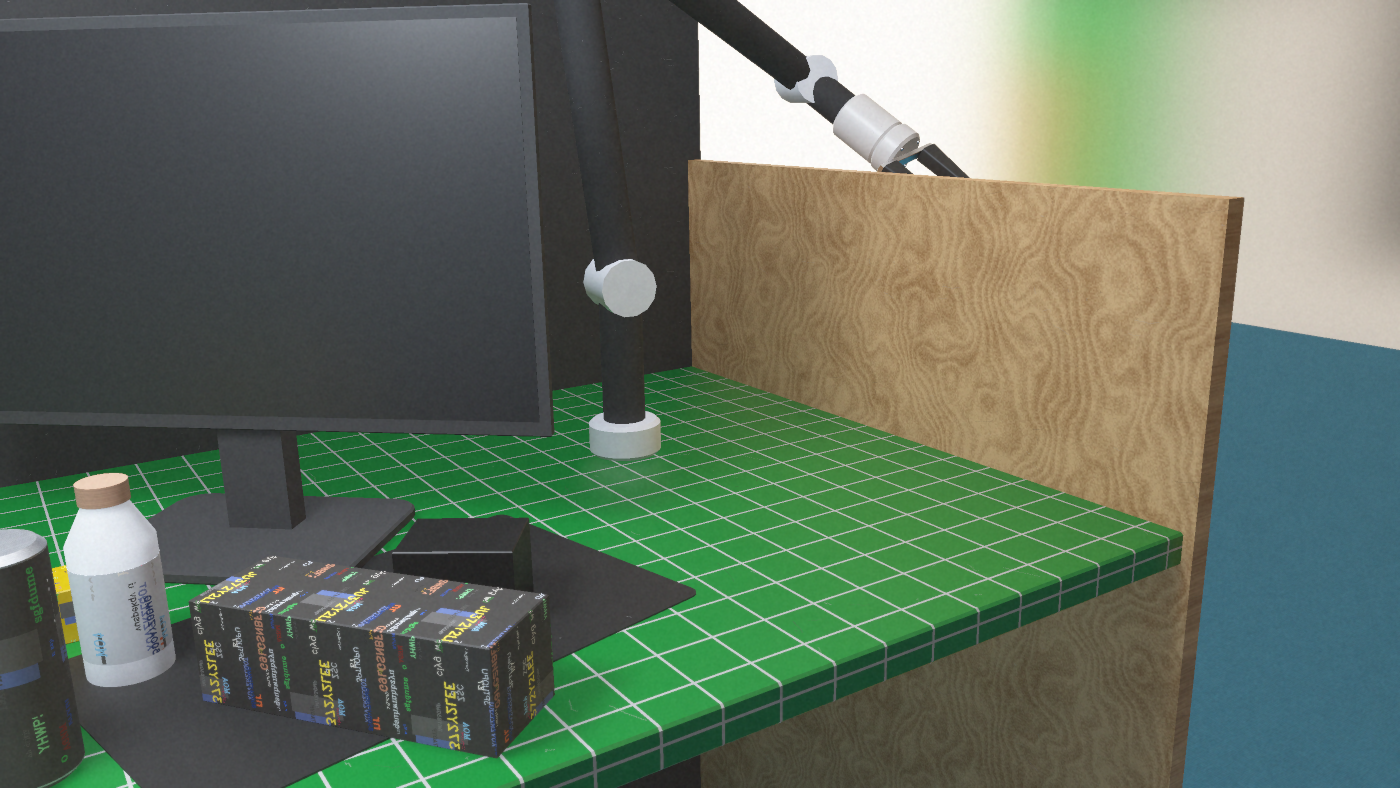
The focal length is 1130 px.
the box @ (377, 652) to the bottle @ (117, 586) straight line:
18.9 cm
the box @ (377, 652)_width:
9.5 cm
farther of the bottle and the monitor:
the monitor
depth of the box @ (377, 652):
62.9 cm
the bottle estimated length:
13.3 cm
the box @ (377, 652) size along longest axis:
21.6 cm
